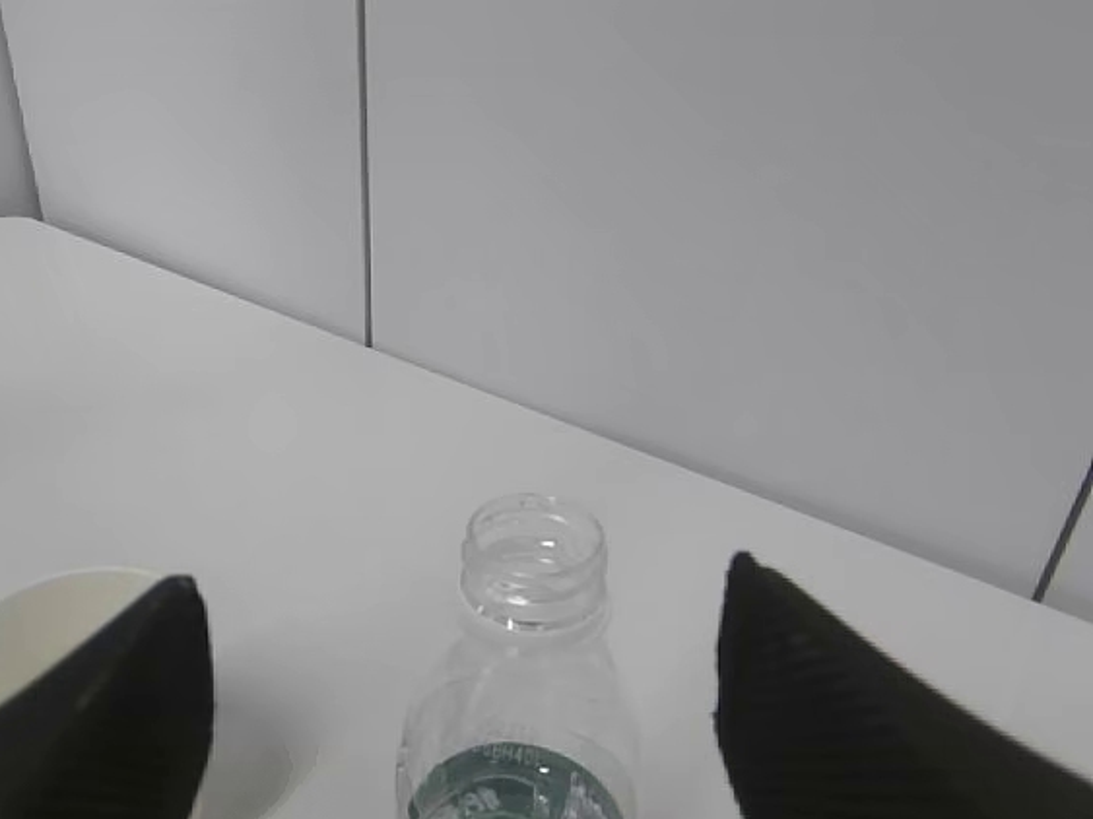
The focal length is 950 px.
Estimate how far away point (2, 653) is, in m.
0.297
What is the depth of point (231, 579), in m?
0.448
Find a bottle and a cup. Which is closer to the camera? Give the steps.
Bottle: at (521, 775), depth ≈ 21.1 cm
Cup: at (16, 649), depth ≈ 30.0 cm
Comparison: 21.1 < 30.0
Answer: bottle
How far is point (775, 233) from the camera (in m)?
0.452
